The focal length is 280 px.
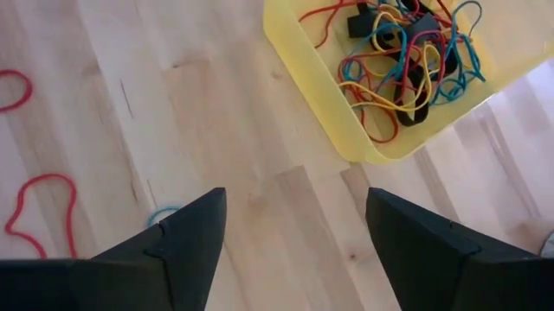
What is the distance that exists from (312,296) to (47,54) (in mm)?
298

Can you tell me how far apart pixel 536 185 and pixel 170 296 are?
1.312ft

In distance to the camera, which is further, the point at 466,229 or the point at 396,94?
the point at 396,94

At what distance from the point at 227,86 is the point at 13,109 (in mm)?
166

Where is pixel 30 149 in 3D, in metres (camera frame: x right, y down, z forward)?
(-0.187, -0.005, 0.213)

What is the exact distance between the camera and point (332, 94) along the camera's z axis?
212 mm

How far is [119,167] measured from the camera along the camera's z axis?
0.735ft

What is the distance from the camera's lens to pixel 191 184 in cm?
23.4

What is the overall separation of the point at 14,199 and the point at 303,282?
0.231 metres

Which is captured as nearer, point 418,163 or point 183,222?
point 183,222

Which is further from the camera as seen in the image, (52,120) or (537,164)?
(537,164)

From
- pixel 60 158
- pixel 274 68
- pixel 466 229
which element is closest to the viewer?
pixel 466 229

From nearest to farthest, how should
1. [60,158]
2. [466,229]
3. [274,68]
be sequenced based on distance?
[466,229] < [60,158] < [274,68]

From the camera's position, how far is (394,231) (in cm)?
9.0

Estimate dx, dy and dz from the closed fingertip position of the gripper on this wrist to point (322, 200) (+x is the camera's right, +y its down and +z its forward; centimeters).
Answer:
(3.2, 2.2, 14.5)

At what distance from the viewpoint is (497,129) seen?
31.2cm

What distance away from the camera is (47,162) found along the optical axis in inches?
8.42

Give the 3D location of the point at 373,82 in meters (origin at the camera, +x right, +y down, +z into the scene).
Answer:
(0.099, -0.074, 0.283)

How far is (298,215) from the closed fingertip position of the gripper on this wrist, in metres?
0.143

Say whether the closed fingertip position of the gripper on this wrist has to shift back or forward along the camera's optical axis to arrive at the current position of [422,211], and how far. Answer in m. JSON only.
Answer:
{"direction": "back", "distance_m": 0.023}

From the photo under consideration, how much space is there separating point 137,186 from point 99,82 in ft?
0.306

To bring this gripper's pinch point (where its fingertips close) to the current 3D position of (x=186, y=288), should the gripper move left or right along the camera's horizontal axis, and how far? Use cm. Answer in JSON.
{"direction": "left", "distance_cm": 3.3}

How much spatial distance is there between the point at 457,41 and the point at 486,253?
318mm

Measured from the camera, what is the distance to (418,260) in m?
0.079

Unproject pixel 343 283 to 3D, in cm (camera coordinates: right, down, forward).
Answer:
(5.9, 11.2, 24.5)

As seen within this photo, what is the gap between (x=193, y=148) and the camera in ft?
0.785

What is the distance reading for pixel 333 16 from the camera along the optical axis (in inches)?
11.46
